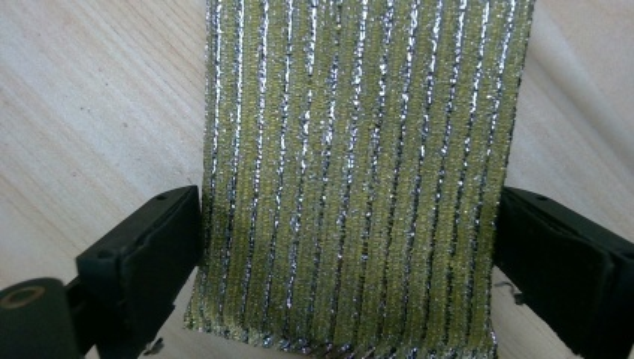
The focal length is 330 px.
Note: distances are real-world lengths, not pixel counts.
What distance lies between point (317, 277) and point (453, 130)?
5.0 centimetres

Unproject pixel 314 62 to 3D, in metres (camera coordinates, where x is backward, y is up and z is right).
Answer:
(-0.080, 0.029, 0.000)

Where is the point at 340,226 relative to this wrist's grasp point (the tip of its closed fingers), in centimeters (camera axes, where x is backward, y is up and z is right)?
(3.0, -0.5, -0.3)

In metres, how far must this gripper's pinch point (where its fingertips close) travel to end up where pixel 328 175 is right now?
0.03

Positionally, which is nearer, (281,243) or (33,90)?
(281,243)

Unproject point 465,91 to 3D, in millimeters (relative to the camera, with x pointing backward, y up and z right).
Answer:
(-79, 21, 36)

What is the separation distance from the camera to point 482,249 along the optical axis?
0.267 ft

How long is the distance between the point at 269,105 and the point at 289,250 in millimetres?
37

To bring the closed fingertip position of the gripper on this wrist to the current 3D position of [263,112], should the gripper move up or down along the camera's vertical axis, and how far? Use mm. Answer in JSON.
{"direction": "up", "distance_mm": 23}

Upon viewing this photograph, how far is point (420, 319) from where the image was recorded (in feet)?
0.27

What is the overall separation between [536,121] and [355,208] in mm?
68

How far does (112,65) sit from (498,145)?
11.7 cm

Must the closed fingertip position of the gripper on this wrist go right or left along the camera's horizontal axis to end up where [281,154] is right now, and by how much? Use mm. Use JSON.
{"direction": "left", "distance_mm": 18}

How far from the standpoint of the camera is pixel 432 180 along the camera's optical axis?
80 mm

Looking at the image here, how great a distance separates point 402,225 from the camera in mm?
81

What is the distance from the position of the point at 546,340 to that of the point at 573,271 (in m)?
0.06

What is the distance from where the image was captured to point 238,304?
84 mm

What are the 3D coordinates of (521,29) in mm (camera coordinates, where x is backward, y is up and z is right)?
(-78, 36, 50)

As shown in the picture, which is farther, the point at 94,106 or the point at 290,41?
the point at 94,106

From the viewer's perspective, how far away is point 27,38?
10.5 centimetres

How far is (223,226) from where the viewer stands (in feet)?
0.28

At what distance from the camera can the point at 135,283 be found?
59 millimetres

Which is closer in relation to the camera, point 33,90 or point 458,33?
point 458,33

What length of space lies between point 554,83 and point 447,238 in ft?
0.21

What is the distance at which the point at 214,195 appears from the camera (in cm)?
8.5
